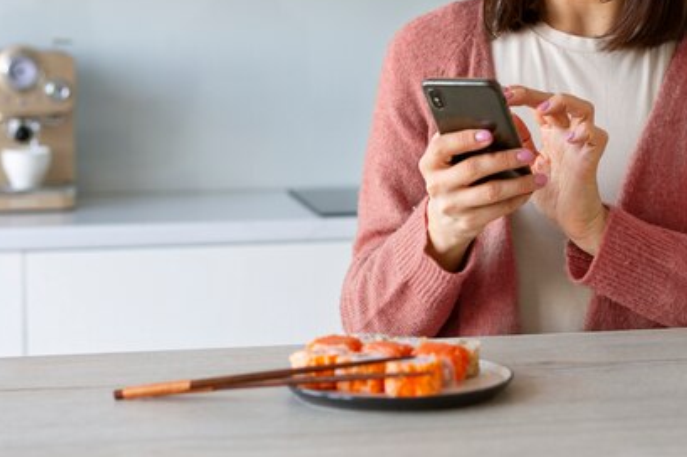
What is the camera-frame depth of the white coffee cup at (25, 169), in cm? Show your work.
Edges: (0, 160), (51, 160)
Physical size across the line of sight ≈ 9.4 cm
Apparent size = 51 − 0 = 51 px
Focal length ≈ 1510 px
Distance = focal length × physical size / apparent size = 1510 × 9.4 / 51 = 278.3 cm
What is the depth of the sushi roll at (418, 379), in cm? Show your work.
Edges: (383, 380), (444, 374)
Physical size across the line of sight ≈ 4.7 cm
Apparent size = √((444 − 383)² + (380 − 374)²) = 61 px
Distance = focal length × physical size / apparent size = 1510 × 4.7 / 61 = 116.3 cm
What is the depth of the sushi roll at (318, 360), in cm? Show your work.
Edges: (290, 359), (354, 359)
Physical size across the line of sight ≈ 5.1 cm
Apparent size = 354 − 290 = 64 px
Distance = focal length × physical size / apparent size = 1510 × 5.1 / 64 = 120.3 cm
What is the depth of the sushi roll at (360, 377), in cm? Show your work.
Edges: (334, 377), (385, 378)
Physical size across the line of sight ≈ 3.9 cm
Apparent size = √((385 − 334)² + (378 − 377)²) = 51 px
Distance = focal length × physical size / apparent size = 1510 × 3.9 / 51 = 115.5 cm
